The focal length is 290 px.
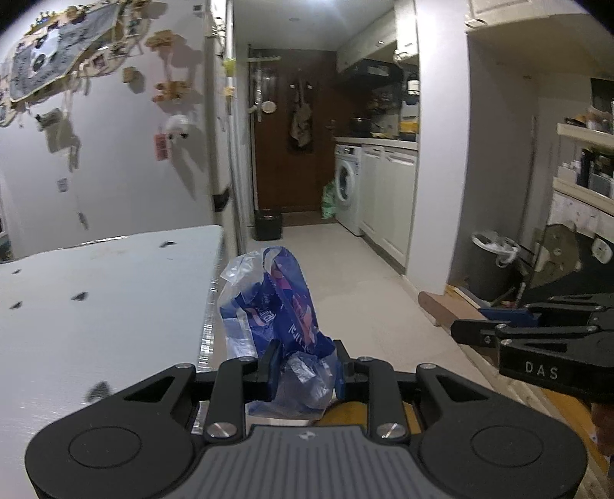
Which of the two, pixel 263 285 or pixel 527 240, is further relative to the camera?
pixel 527 240

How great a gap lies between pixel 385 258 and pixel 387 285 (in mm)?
387

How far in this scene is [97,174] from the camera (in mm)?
859

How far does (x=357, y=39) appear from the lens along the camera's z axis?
6.244 ft

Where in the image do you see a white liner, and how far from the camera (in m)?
[498, 245], 1.094 m

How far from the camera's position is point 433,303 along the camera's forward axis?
212 mm

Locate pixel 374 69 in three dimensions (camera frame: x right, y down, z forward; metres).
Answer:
(0.610, -1.895, 2.013)

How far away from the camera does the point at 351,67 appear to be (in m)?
2.196

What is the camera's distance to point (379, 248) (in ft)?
7.404

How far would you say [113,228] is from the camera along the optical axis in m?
0.973

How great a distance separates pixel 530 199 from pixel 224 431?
1511 mm

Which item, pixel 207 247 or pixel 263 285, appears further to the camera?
pixel 207 247

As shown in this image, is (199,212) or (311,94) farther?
(311,94)

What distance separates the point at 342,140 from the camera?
8.559 ft

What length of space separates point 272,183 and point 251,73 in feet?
4.075

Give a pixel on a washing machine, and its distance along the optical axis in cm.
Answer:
[347, 191], 257.5 cm

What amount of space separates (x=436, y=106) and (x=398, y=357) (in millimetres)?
1265

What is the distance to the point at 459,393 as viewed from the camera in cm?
7.7

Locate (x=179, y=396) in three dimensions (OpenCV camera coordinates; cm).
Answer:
(-3.8, 3.4, 7.4)
